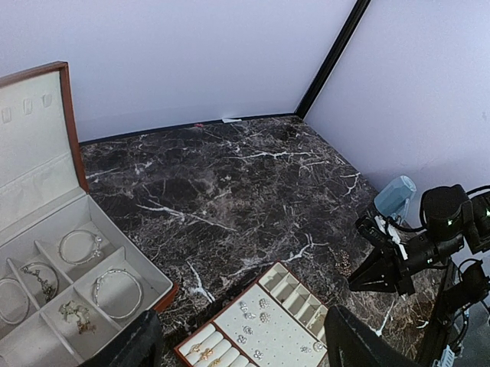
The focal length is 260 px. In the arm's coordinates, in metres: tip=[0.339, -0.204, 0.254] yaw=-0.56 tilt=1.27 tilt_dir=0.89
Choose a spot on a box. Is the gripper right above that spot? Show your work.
Box: pixel (285, 334)
Going straight down, the gripper lands: below the image
Gap right in the image ≈ 0.145 m
Gap up in the image ≈ 0.063 m
Image right, in the arm's axes = (cos(yaw), sin(yaw)) = (cos(-0.56), sin(-0.56)) = (0.847, -0.531)
Image up, in the arm's axes = (-sin(yaw), cos(yaw)) = (0.531, 0.847)
Move = gap right * image right + gap up * image up = 0.145 * (0.847, -0.531) + 0.063 * (0.531, 0.847) = (0.156, -0.024) m
Target = tip + move = (0.339, -0.204) + (0.156, -0.024) = (0.495, -0.228) m
Distance to move = sqrt(0.156^2 + (-0.024)^2) = 0.158 m
Lined up (within 0.02 m)? 0.158 >= 0.02, so no
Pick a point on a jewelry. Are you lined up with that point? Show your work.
Jewelry: pixel (97, 240)
Going straight down, the gripper lands: below the image
Gap right in the image ≈ -0.125 m
Gap up in the image ≈ 0.154 m
Image right, in the arm's axes = (cos(yaw), sin(yaw)) = (cos(-0.56), sin(-0.56)) = (0.847, -0.531)
Image up, in the arm's axes = (-sin(yaw), cos(yaw)) = (0.531, 0.847)
Move = gap right * image right + gap up * image up = -0.125 * (0.847, -0.531) + 0.154 * (0.531, 0.847) = (-0.024, 0.197) m
Target = tip + move = (0.339, -0.204) + (-0.024, 0.197) = (0.315, -0.007) m
Distance to move = sqrt((-0.024)^2 + 0.197^2) = 0.198 m
Lined up (within 0.02 m)? 0.198 >= 0.02, so no
